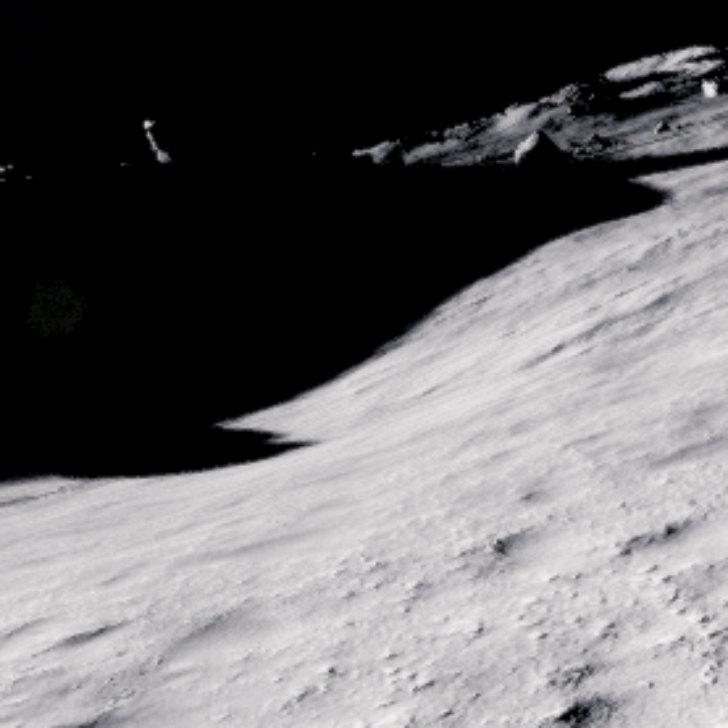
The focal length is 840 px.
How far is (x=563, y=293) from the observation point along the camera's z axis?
102 ft

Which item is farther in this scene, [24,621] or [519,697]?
[24,621]

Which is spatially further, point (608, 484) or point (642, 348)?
point (642, 348)

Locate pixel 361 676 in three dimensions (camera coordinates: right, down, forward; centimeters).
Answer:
(-3, 165, 431)

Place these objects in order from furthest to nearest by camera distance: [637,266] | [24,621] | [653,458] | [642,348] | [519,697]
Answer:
[637,266] → [642,348] → [653,458] → [24,621] → [519,697]

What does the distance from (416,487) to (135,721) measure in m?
5.61

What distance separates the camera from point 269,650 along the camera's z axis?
16.7ft

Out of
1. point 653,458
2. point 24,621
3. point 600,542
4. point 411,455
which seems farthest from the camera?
point 411,455

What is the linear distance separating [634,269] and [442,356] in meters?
7.41

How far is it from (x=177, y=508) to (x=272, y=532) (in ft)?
16.4

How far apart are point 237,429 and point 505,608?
20566 millimetres

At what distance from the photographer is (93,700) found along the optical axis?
4.72 metres

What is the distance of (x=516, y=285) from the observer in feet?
120

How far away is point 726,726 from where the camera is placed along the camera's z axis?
311 cm

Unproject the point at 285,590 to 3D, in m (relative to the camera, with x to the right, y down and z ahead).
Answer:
(-0.64, 1.80, 6.45)

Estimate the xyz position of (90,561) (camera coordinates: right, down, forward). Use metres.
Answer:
(-3.36, 2.44, 9.71)

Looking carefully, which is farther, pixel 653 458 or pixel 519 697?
pixel 653 458

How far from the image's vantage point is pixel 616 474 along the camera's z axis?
755cm

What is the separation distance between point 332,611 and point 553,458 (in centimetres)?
405

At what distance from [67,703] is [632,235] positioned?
3740 cm

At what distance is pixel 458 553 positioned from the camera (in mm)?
6282

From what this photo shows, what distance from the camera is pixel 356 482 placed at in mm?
11441

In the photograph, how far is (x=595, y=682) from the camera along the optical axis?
12.0 feet
